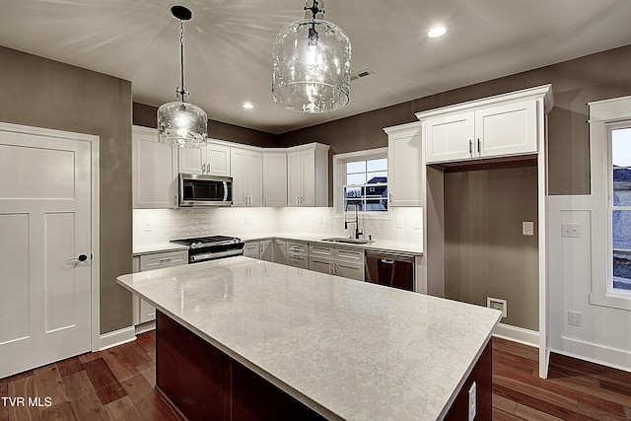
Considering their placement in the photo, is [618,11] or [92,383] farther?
[92,383]

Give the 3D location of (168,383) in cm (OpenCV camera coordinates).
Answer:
(-102, 120, 216)

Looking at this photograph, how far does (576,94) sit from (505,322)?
2.24 meters

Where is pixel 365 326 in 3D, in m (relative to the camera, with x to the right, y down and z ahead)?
(0.21, 0.49, 1.31)

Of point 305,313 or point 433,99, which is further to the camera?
point 433,99

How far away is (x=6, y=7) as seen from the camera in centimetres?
204

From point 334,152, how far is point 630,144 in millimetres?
3194

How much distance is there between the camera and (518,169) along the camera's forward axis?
3049mm

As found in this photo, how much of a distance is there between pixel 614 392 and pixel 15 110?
520 centimetres

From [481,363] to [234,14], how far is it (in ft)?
8.23

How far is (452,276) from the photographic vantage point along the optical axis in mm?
3520

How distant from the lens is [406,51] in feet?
8.71

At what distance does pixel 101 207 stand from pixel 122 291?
2.89 feet

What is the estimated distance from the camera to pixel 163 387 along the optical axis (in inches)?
88.6

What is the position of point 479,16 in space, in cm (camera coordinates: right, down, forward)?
(114, -135, 216)

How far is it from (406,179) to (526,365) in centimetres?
206

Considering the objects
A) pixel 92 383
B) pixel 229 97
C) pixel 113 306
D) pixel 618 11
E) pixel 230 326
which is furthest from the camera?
pixel 229 97

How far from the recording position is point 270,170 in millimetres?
4980

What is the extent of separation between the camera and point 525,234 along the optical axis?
3029 mm

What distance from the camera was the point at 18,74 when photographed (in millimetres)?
2615

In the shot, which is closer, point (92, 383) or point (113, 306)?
point (92, 383)

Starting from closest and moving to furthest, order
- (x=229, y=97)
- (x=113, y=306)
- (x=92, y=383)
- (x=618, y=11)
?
(x=618, y=11), (x=92, y=383), (x=113, y=306), (x=229, y=97)

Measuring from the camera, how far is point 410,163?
11.6 feet
